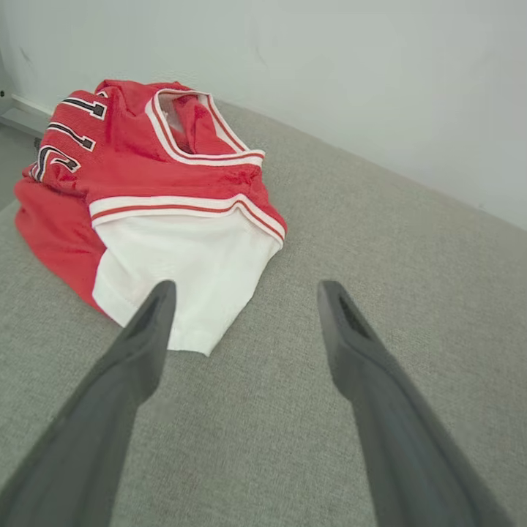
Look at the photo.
Not the length, the width: how wide is the garment, in cm?

20.6

